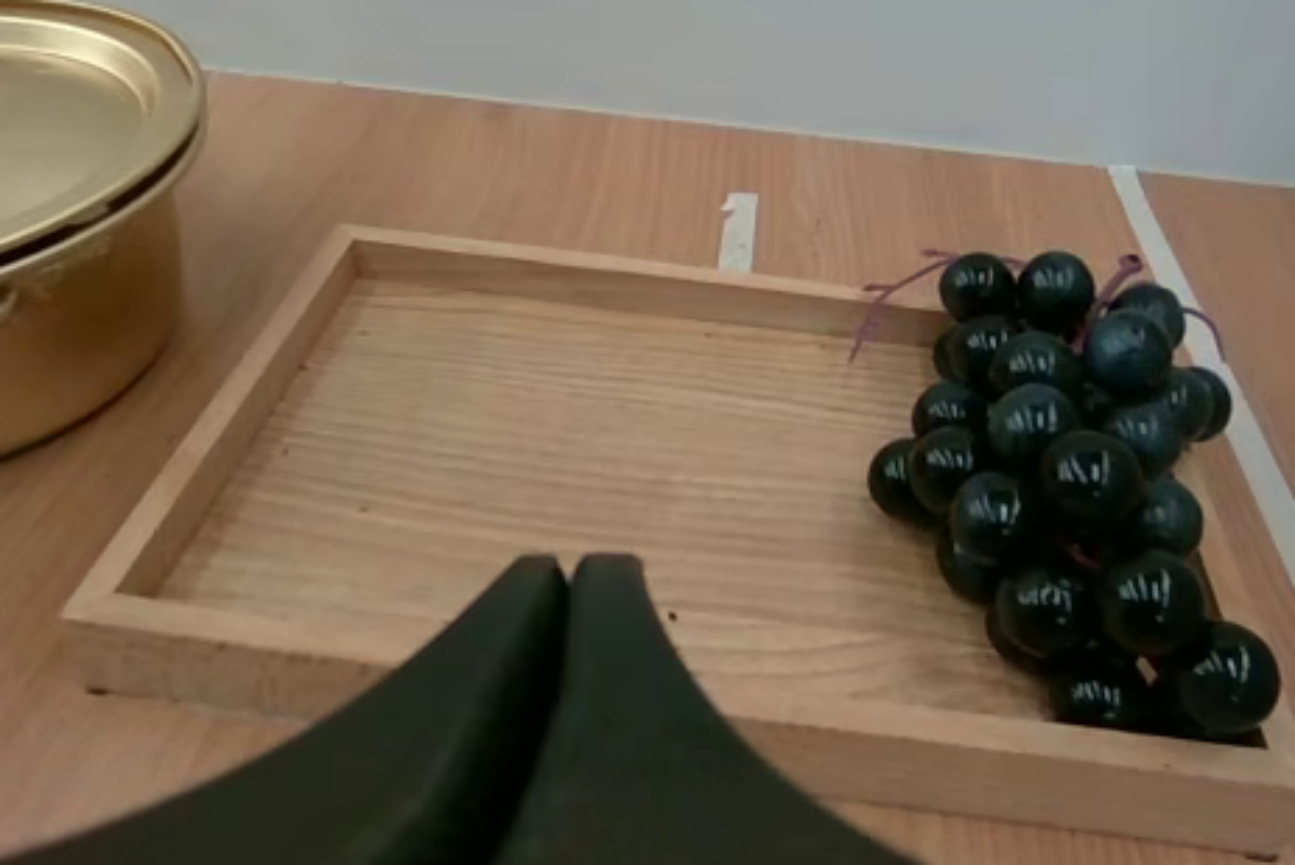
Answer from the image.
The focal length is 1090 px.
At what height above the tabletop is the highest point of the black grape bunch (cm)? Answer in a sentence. The top of the black grape bunch is 6.8 cm above the tabletop.
